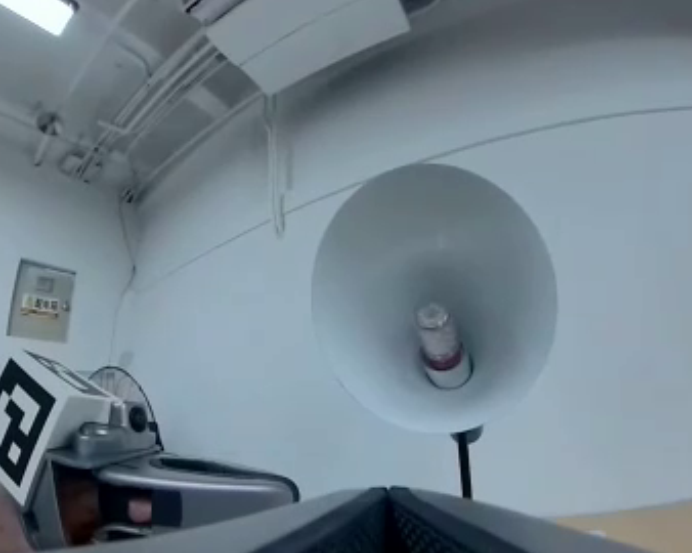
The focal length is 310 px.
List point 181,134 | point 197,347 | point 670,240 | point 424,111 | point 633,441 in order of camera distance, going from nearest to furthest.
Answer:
point 633,441 → point 670,240 → point 424,111 → point 197,347 → point 181,134

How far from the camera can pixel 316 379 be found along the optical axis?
4.056 feet

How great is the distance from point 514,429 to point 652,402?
0.447 meters

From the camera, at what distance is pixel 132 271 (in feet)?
8.369

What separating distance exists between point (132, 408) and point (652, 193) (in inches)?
54.32

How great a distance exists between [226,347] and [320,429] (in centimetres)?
72.8

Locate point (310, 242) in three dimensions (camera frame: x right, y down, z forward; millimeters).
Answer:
(-168, -159, 1479)

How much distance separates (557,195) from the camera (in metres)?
0.951

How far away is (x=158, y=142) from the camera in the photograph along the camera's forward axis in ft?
7.728

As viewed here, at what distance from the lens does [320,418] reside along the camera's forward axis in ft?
3.852

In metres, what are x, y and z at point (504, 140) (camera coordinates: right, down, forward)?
(0.608, -0.569, 1.125)

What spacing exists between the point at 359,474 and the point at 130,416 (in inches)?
42.58

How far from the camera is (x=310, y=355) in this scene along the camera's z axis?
1.288 m

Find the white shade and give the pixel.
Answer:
(435, 295)

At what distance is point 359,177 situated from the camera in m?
1.443

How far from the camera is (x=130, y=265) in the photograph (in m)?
2.549

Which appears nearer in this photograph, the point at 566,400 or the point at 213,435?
the point at 566,400

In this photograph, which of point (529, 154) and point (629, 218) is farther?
point (529, 154)
